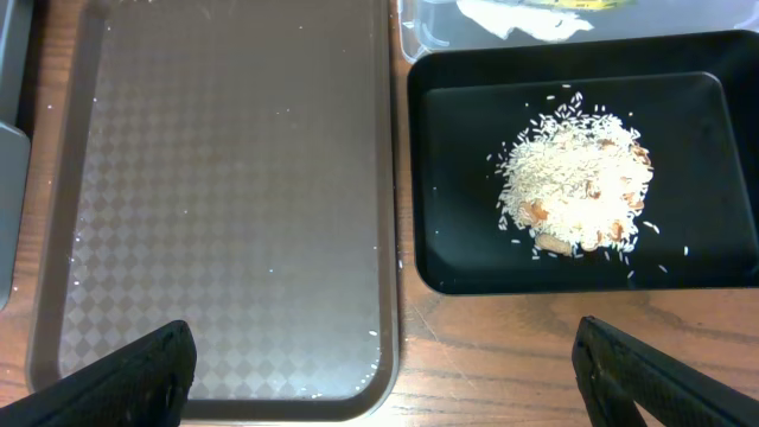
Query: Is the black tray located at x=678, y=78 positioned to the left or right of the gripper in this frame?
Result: right
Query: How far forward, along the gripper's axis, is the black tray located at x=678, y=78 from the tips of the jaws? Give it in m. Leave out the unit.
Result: 0.265
